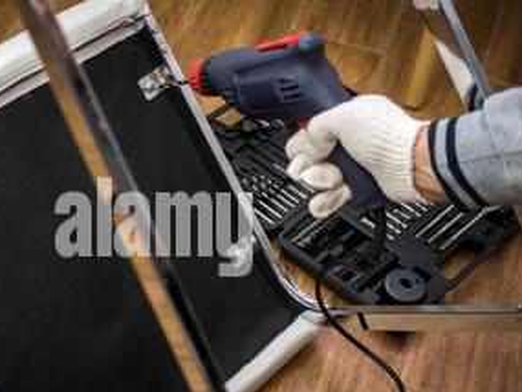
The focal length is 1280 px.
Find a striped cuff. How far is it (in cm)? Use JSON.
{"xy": [451, 165], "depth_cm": 115.6}
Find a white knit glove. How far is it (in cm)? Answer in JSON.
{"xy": [363, 143], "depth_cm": 118.6}
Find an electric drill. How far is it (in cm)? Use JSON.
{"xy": [286, 94], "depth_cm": 126.2}
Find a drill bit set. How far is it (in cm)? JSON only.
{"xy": [358, 228], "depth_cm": 164.6}
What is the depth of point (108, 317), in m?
1.427
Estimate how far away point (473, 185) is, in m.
1.158
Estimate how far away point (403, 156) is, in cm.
117.3
